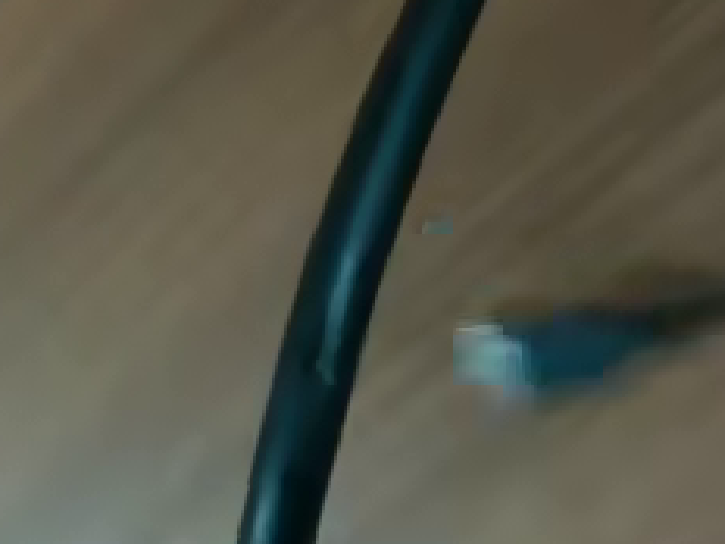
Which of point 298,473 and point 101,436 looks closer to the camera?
point 298,473

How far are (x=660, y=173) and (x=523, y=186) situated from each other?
0.120 ft

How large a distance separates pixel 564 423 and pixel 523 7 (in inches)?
4.79

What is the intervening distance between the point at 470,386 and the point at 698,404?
0.195 feet

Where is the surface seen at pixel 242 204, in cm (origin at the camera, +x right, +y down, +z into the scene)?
(-4.0, -2.2, 33.3)

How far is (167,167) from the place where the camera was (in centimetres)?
34.8

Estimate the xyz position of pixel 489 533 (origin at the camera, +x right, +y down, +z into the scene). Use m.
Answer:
(0.033, 0.071, 0.279)

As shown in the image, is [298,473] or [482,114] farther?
[482,114]

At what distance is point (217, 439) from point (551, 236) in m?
0.120

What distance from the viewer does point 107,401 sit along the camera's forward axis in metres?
0.339

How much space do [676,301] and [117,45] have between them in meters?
0.216

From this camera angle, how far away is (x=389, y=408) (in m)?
0.298

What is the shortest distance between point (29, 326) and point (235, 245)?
9.0cm

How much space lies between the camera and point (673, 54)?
0.938ft

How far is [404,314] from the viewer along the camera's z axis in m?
0.302

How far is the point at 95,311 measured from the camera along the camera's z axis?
34.9 cm

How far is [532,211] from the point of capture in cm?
29.3

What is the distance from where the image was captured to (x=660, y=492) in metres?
0.265

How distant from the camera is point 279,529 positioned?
0.074m

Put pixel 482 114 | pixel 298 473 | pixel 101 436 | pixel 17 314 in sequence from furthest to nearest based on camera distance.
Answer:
1. pixel 17 314
2. pixel 101 436
3. pixel 482 114
4. pixel 298 473

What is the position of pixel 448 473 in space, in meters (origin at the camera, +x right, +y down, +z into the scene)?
(0.023, 0.057, 0.287)

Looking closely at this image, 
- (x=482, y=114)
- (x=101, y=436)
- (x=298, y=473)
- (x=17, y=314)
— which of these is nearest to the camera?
(x=298, y=473)
